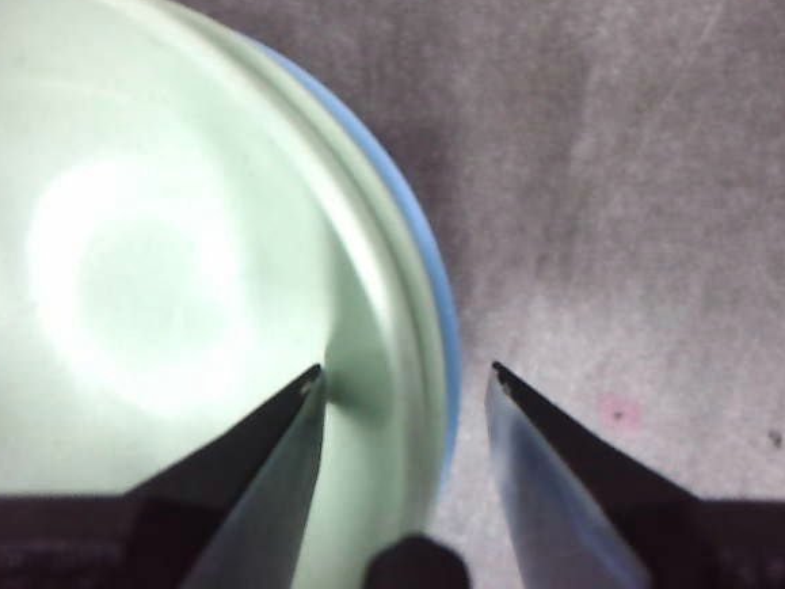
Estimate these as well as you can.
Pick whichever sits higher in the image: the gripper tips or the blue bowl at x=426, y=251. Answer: the blue bowl at x=426, y=251
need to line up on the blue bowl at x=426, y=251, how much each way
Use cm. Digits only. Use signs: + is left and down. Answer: (-0.3, -3.4)
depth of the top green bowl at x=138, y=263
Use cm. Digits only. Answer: 13.8
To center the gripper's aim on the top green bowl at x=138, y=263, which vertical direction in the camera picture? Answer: up
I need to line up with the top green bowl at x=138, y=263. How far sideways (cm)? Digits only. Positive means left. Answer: +6.0
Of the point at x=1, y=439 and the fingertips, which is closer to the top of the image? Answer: the fingertips
